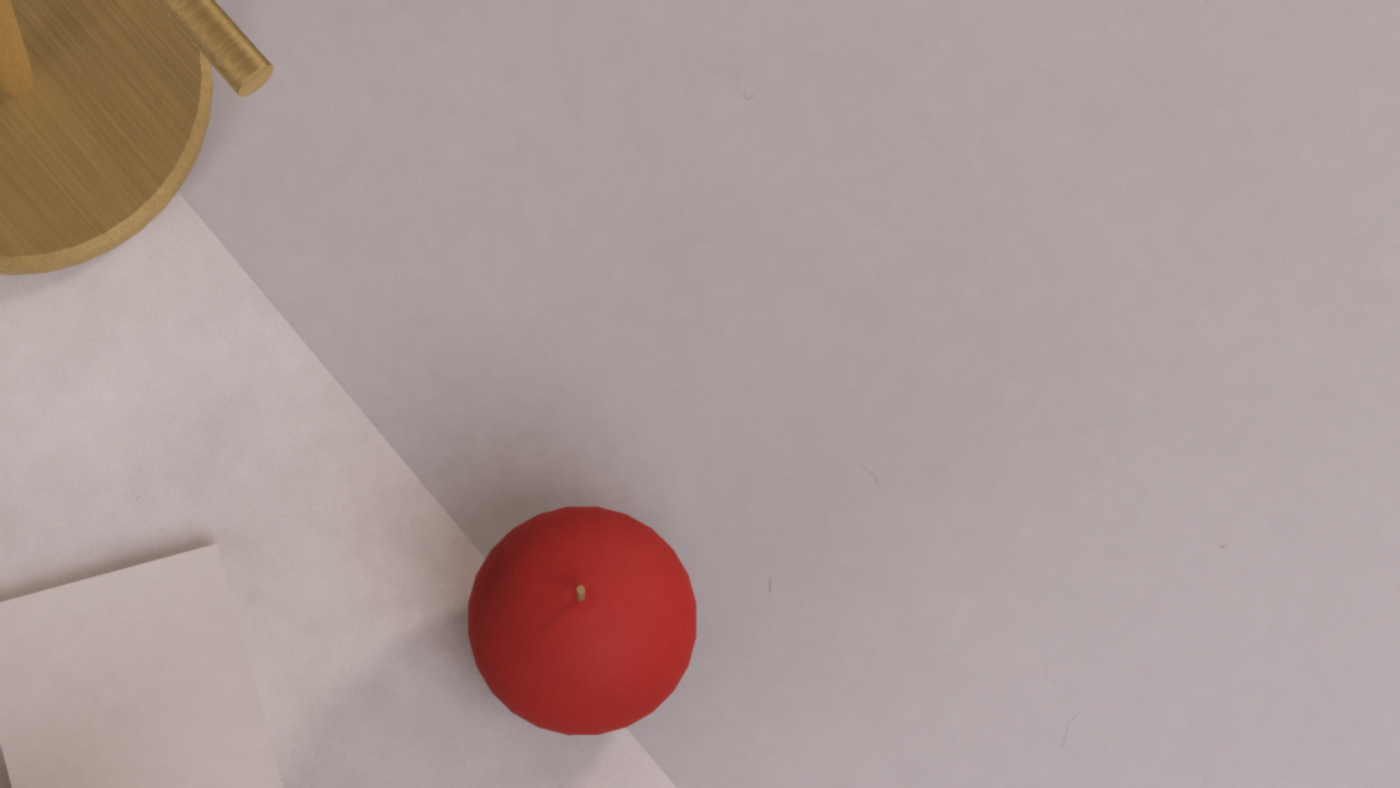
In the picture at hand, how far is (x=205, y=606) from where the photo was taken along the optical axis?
2045 millimetres

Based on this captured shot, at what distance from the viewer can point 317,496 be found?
2063 mm

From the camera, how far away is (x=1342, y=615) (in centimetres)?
205.6

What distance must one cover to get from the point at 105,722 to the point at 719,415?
8.69 inches

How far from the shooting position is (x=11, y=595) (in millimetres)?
2055

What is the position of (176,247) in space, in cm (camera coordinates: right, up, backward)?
(-17.0, 4.8, -208.4)

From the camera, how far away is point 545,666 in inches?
78.27

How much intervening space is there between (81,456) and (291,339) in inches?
3.05

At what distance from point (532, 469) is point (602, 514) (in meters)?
0.064

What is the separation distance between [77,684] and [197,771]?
0.157 ft

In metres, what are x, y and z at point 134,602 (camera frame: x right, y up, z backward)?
(-0.180, -0.066, -2.045)

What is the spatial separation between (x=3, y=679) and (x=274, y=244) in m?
0.169

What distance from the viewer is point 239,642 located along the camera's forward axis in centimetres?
204.2

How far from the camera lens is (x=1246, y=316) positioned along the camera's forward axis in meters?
2.081

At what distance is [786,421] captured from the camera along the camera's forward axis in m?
2.071

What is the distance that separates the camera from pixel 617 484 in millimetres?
2065

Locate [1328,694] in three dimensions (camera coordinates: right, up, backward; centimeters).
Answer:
(20.1, -9.6, -204.9)

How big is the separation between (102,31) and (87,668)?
211 millimetres
